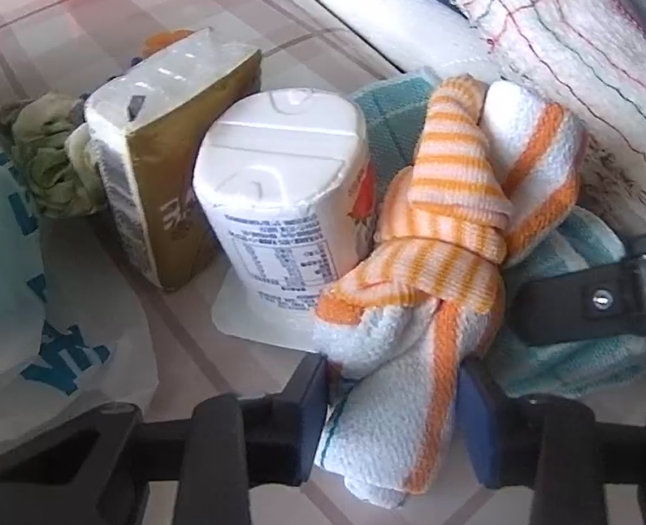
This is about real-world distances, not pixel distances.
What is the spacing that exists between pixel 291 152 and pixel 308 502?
9.8 centimetres

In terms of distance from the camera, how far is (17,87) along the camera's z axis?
11.47 inches

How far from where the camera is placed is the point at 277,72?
0.960 feet

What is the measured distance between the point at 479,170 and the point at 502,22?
0.419ft

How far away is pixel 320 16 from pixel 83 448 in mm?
305

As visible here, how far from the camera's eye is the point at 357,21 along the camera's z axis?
13.35 inches

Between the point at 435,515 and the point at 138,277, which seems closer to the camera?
the point at 435,515

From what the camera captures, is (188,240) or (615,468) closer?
(615,468)

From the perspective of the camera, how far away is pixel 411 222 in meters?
0.160

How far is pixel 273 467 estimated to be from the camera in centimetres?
10.4

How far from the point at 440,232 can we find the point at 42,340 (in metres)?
0.120

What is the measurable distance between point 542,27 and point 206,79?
6.22 inches

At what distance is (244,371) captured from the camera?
0.191 m

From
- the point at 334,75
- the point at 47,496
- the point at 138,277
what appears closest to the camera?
the point at 47,496

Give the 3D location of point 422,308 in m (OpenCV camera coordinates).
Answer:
(0.024, 0.011, 0.148)

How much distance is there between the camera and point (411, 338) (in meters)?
0.148

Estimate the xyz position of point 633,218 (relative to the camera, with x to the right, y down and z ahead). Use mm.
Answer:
(121, -16, 217)

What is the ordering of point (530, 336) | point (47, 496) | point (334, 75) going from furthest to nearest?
point (334, 75)
point (530, 336)
point (47, 496)

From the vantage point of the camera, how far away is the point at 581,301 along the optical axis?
0.138 meters

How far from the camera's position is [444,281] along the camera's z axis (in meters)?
0.146

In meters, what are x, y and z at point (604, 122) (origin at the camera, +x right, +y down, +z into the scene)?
(0.114, -0.057, 0.224)

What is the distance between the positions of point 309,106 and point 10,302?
0.102 m

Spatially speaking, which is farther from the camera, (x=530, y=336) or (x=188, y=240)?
(x=188, y=240)
